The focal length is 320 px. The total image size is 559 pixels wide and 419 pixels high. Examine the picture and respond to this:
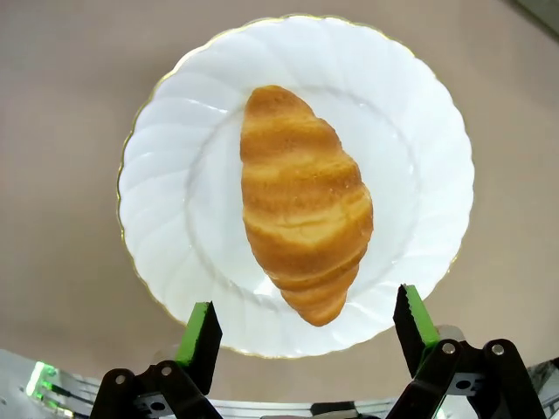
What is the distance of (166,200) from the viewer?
0.172 meters

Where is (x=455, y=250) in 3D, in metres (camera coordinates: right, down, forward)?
(0.127, 0.026, 0.204)

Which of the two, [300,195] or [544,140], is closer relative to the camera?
[300,195]

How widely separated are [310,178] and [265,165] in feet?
0.072

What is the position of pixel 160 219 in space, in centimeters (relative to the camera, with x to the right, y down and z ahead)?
(-6.9, 0.3, 17.6)

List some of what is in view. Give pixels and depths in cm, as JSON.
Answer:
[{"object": "plate", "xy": [167, 201], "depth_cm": 17.2}, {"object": "bread", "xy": [301, 203], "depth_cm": 14.5}]

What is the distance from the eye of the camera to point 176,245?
184 mm

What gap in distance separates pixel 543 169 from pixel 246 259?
25.9 centimetres

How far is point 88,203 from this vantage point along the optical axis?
17.9 centimetres

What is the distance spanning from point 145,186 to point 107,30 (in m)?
0.095

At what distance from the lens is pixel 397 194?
188 mm

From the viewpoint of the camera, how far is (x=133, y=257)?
182 mm

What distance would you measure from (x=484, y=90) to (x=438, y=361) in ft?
0.599

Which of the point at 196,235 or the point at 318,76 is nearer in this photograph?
the point at 318,76

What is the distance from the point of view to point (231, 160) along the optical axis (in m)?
0.170

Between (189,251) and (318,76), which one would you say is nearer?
(318,76)

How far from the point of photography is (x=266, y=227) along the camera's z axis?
0.151 metres

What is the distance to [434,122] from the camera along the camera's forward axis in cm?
16.8
